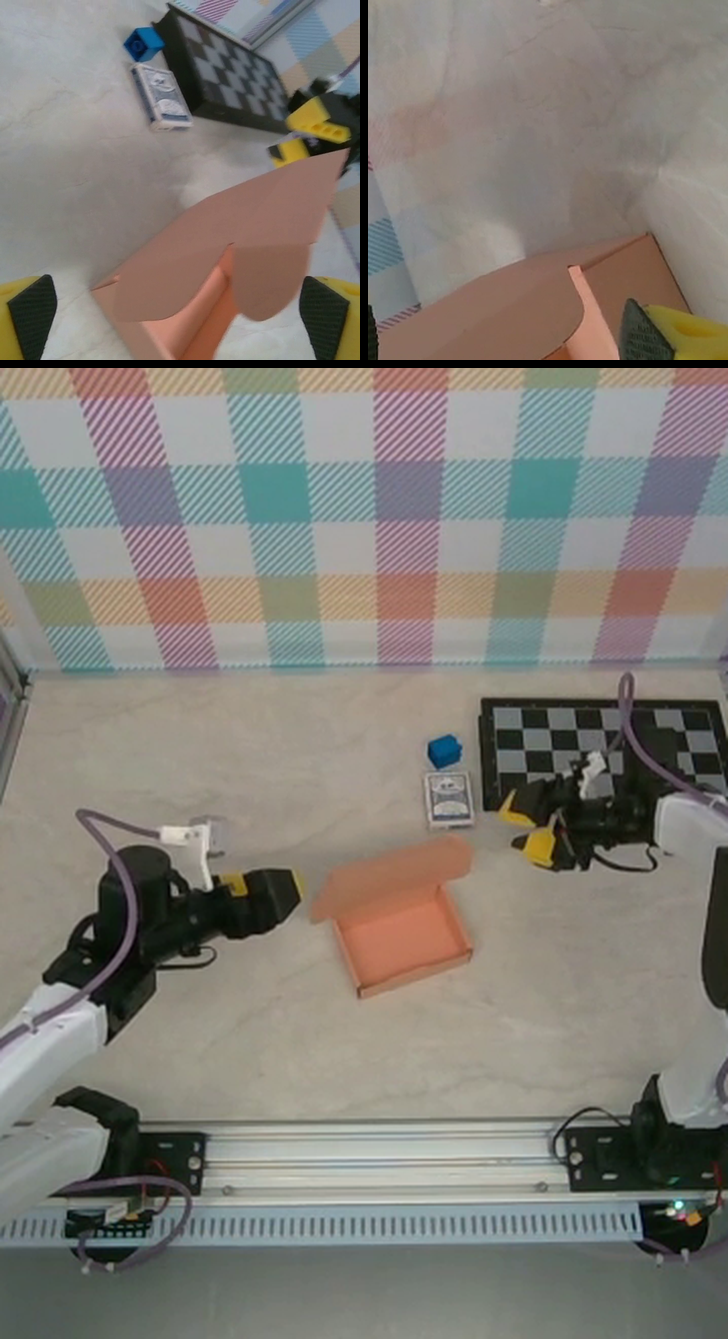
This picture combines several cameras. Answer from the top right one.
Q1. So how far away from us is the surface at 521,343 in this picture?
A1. Around 171 mm.

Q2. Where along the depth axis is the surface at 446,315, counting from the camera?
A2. Around 244 mm.

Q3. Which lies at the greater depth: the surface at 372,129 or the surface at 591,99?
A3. The surface at 372,129.

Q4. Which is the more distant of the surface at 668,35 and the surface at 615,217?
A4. The surface at 615,217.

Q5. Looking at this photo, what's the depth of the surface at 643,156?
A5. Around 205 mm.

